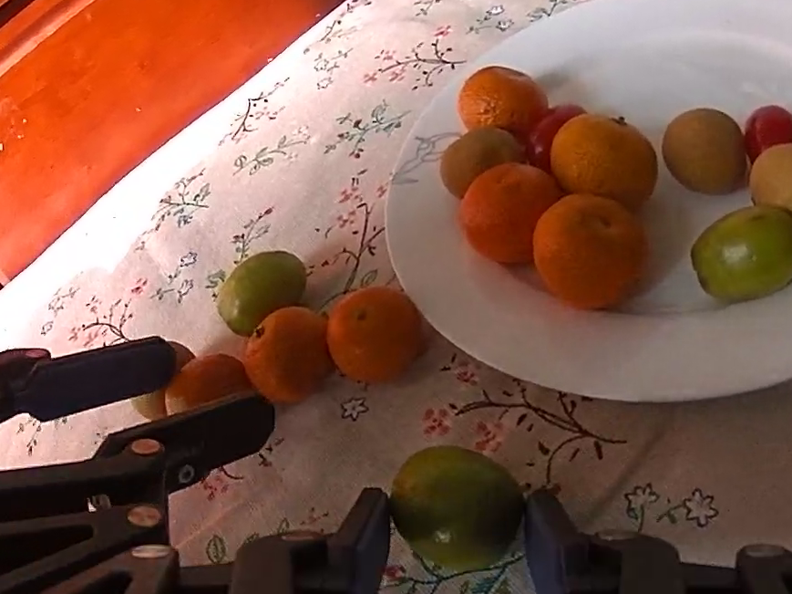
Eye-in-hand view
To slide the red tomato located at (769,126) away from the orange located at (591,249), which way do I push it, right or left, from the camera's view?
right
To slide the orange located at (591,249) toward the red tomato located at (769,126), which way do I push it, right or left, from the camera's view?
right
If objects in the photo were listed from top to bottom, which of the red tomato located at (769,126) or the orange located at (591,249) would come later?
the orange
